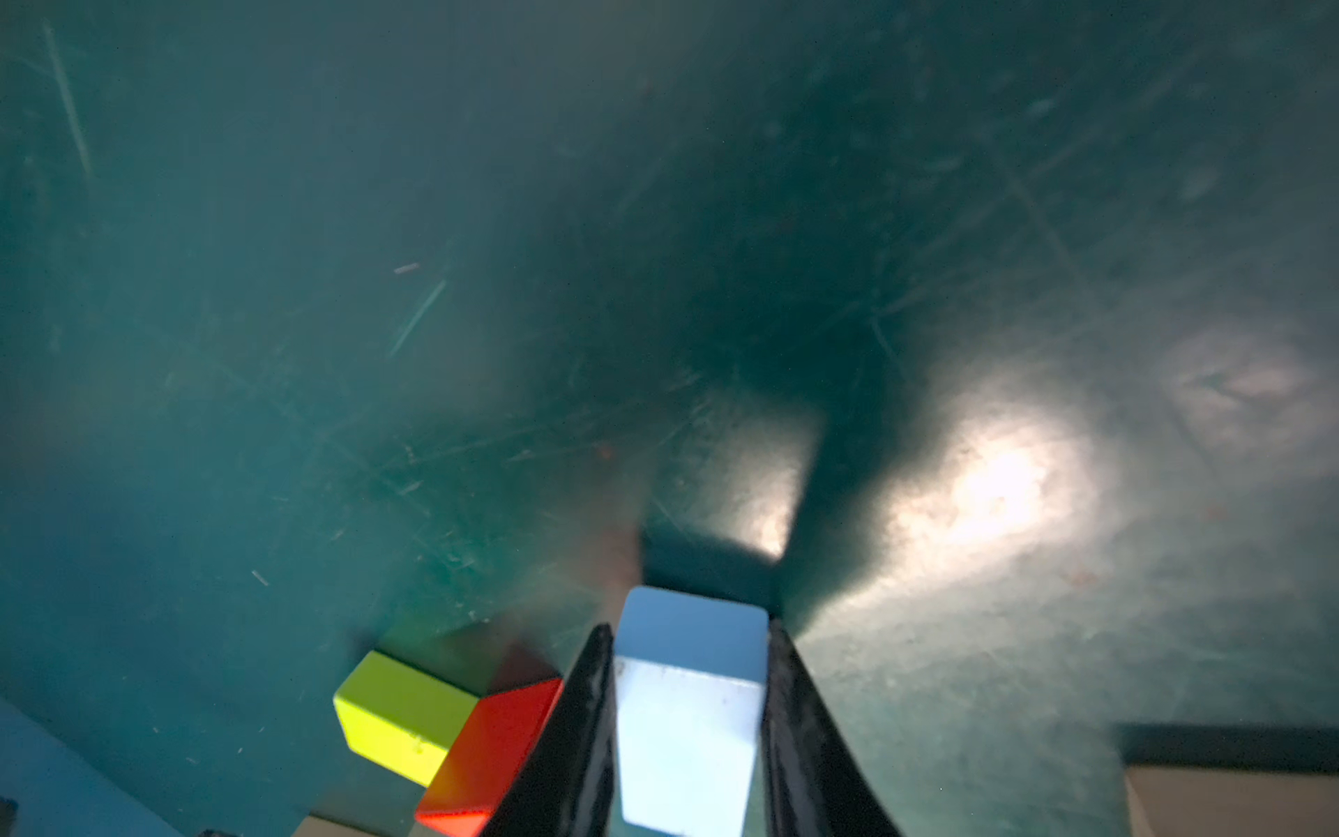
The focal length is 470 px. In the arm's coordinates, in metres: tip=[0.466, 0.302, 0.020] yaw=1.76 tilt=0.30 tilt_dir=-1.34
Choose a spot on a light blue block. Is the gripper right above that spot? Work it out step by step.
Light blue block: at (690, 643)
Going straight down, the gripper lands at: (689, 680)
Gap right in the picture ≈ 0.001 m
Gap up in the picture ≈ 0.018 m
Picture right, in the arm's axes = (cos(yaw), sin(yaw)) = (cos(1.76), sin(1.76)) = (-0.188, 0.982)
Picture up, in the arm's axes = (-sin(yaw), cos(yaw)) = (-0.982, -0.188)
Move = gap right · picture right + gap up · picture up = 0.001 · (-0.188, 0.982) + 0.018 · (-0.982, -0.188) = (-0.018, -0.002) m
Target = tip + move = (0.466, 0.302) + (-0.018, -0.002) = (0.448, 0.300) m
Length of the move = √((-0.018)² + (-0.002)²) = 0.018 m
Lined up (within 0.02 m)? 0.018 < 0.02, so yes
